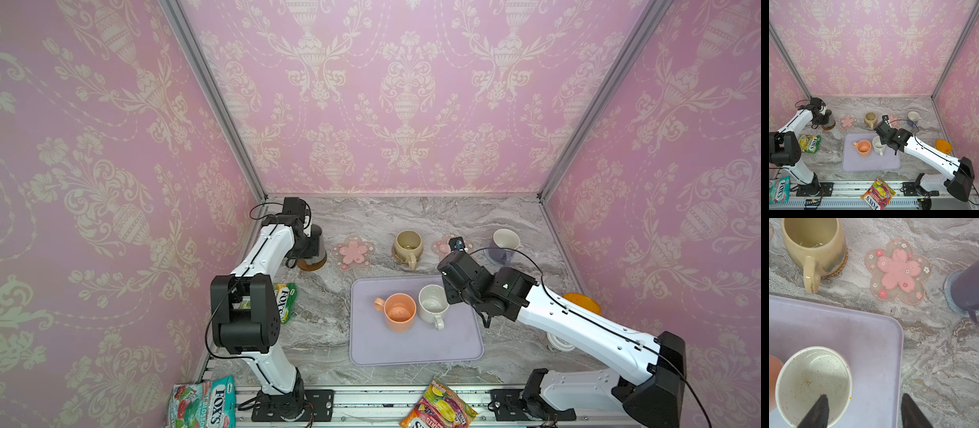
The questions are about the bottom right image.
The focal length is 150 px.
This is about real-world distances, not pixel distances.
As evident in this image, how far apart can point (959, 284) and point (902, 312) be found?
0.12 metres

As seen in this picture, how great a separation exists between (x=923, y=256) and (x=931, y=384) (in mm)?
262

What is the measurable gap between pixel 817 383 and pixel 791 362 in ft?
0.31

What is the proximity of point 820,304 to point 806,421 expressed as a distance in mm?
224

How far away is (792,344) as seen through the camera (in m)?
0.26

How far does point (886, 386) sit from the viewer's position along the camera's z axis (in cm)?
27.4

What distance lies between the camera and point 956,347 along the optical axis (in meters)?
0.32

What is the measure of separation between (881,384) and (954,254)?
333 mm

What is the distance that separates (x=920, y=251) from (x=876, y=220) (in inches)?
5.04

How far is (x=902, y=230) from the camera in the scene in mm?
355

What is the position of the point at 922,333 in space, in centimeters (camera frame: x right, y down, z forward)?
(10.0, 2.1, 31.2)

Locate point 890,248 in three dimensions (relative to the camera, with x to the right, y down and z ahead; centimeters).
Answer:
(3.7, -15.9, 33.6)

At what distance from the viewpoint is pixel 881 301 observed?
1.014ft

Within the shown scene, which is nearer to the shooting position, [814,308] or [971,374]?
[814,308]

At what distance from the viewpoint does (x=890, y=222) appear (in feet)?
1.16

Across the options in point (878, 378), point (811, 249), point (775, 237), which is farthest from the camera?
point (775, 237)

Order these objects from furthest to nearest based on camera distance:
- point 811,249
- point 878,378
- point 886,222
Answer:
point 886,222, point 878,378, point 811,249

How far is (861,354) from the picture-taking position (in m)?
0.28

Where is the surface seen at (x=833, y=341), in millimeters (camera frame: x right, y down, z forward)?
(-78, 33, 273)

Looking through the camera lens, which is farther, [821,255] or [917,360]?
[917,360]

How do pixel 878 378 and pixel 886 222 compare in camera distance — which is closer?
pixel 878 378

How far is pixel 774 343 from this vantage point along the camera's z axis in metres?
0.25

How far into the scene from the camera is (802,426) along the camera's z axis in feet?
0.22
